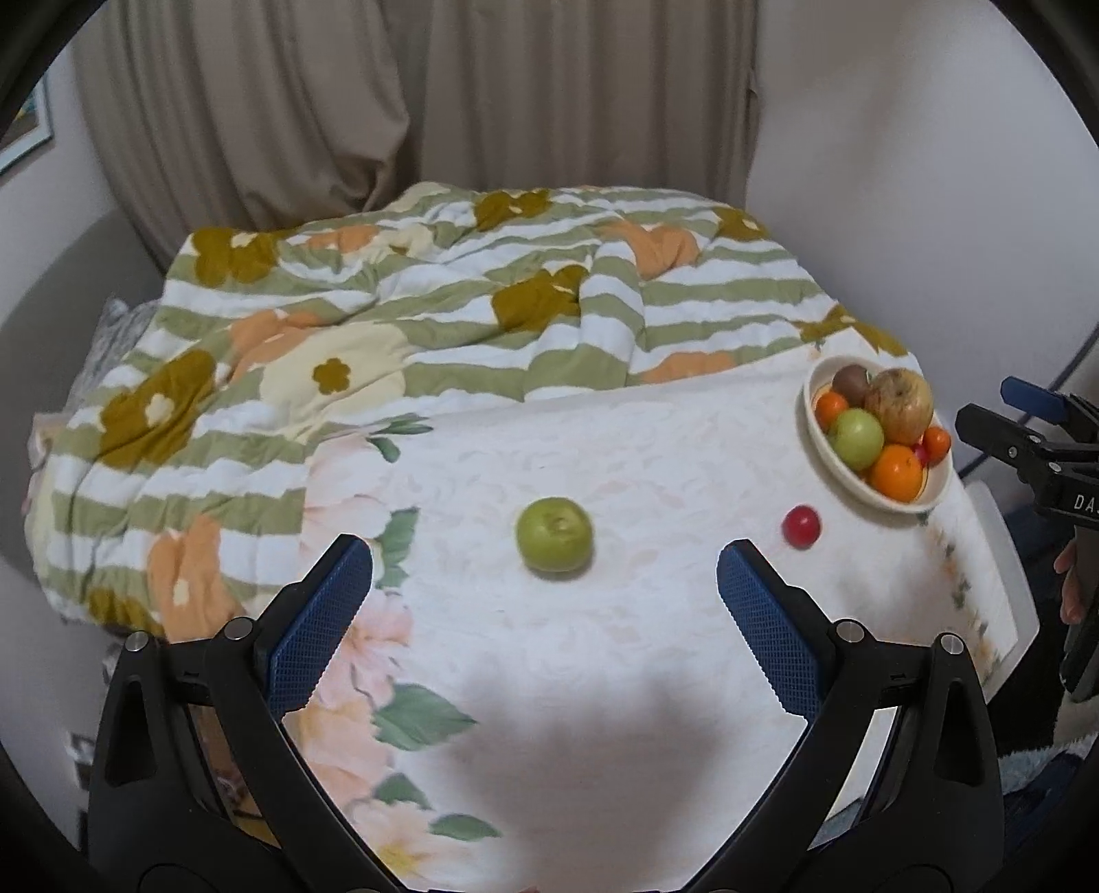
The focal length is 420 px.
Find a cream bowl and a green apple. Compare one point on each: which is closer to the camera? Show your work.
Cream bowl: pixel (832, 468), depth ≈ 31.1 cm
Green apple: pixel (555, 534), depth ≈ 26.0 cm
Depths: 26.0 < 31.1
Closer: green apple
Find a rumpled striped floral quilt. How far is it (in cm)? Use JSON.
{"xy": [411, 330], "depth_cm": 69.5}
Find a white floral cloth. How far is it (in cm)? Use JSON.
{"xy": [618, 687], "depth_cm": 23.3}
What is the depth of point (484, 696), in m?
0.230
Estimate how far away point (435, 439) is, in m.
0.362
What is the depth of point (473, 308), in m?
0.733
